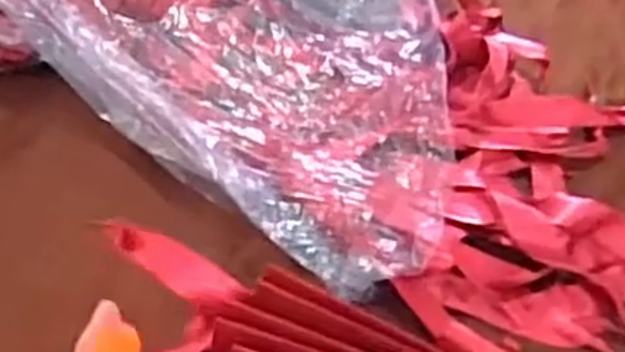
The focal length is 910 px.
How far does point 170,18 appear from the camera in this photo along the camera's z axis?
58.3 cm

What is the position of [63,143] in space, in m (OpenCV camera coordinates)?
(-0.164, -0.021, 0.587)

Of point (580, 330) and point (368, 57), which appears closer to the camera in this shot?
point (580, 330)

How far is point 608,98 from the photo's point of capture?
26.55 inches

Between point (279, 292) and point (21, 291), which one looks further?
point (21, 291)

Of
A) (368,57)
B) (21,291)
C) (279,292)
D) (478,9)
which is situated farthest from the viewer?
(478,9)

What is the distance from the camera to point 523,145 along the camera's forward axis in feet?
2.07

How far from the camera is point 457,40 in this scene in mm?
646

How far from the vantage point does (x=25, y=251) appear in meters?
0.54

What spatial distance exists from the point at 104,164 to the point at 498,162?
255 millimetres

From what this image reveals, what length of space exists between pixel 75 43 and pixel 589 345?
344 mm

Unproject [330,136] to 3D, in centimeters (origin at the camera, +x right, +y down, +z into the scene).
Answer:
(1.0, -2.4, 55.7)

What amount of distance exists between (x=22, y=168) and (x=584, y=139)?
36.9cm

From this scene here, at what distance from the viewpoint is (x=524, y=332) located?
1.753 feet

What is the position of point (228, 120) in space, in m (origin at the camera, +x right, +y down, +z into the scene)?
(-0.051, -0.033, 0.550)

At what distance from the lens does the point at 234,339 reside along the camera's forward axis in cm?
34.8

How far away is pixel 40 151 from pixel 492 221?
0.28m

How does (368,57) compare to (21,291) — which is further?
(368,57)

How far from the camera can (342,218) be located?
1.714 ft

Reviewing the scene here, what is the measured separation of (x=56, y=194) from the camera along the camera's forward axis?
0.56m

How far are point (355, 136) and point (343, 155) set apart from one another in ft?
0.05

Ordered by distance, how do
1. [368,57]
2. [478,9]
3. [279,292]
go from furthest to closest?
[478,9] → [368,57] → [279,292]

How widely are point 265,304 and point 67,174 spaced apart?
0.26m
